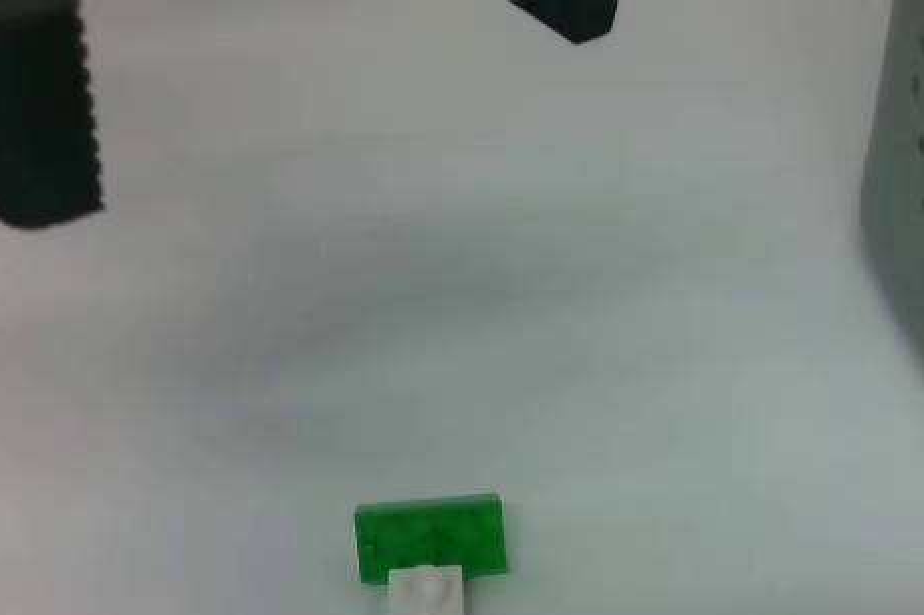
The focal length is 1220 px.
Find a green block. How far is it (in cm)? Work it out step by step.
Pixel: (428, 541)
Edge pixels: (358, 546), (505, 534)
Apparent size = sqrt((505 - 358)**2 + (546 - 534)**2) = 147 px
True size ~ 3.1 cm
Depth = focal length * true size / apparent size = 1220 * 3.1 / 147 = 25.7 cm
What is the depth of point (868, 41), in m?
0.432
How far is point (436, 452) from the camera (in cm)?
29.4
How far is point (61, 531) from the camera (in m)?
0.278
